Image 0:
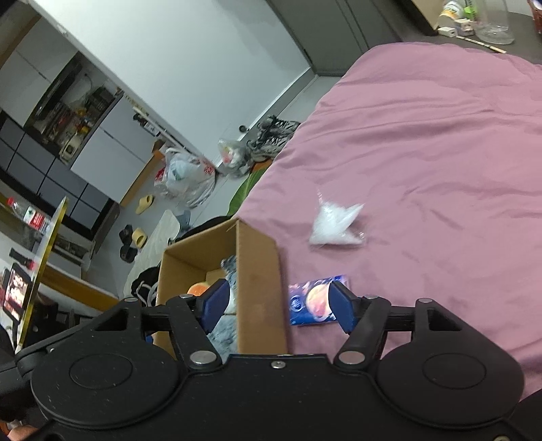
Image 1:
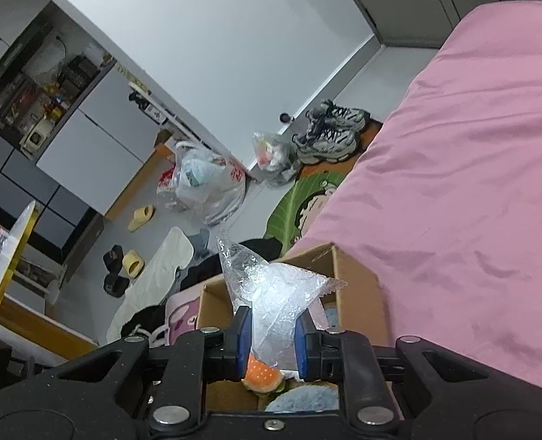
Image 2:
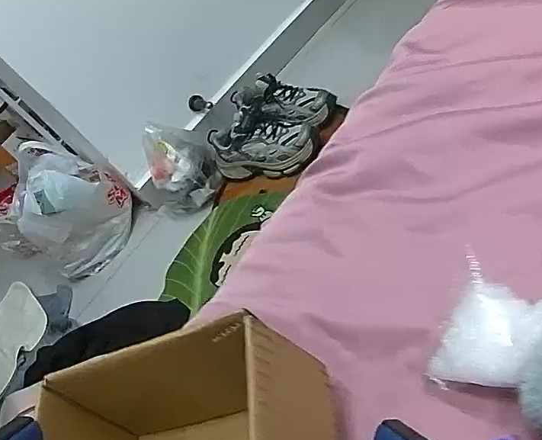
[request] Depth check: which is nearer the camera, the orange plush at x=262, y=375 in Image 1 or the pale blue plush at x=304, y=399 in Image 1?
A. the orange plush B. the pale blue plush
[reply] B.
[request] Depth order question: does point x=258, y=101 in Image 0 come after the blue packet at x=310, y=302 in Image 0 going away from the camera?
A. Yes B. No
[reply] A.
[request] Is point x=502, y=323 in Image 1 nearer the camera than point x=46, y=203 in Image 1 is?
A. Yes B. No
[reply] A.
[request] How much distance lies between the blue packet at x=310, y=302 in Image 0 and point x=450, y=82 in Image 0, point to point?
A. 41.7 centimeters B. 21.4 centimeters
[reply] A.
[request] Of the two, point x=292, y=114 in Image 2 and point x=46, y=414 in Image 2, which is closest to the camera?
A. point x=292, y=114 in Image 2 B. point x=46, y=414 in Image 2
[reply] B.
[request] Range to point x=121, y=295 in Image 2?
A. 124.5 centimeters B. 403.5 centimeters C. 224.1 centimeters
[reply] A.
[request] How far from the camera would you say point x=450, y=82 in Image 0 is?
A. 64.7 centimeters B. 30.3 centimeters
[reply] B.
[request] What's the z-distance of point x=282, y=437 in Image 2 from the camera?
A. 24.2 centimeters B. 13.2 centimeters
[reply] A.
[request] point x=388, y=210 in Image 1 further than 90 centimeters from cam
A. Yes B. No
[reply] B.
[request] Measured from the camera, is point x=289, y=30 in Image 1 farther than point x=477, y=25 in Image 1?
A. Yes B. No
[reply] A.
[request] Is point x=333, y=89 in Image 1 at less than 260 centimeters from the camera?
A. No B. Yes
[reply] B.
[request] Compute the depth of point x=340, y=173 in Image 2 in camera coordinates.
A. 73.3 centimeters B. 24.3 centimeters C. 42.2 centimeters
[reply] C.
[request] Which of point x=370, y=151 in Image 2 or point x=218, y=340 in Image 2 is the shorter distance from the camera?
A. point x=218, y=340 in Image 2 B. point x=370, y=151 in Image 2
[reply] A.
